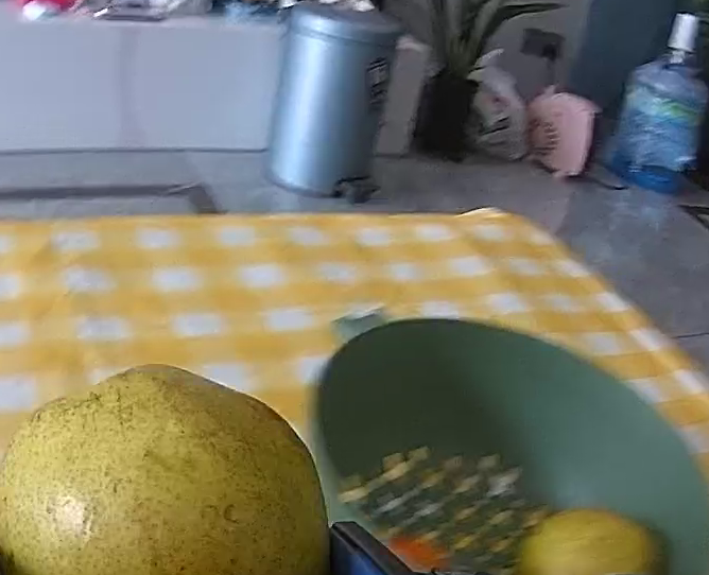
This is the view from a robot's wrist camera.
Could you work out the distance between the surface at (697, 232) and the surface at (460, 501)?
213.5 cm
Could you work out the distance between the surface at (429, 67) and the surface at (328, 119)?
61.3 cm
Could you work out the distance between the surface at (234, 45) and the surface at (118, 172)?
41.0 cm
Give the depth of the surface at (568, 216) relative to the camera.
207.0 cm
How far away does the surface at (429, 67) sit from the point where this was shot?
218.4 cm
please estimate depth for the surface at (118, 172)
166.6 cm
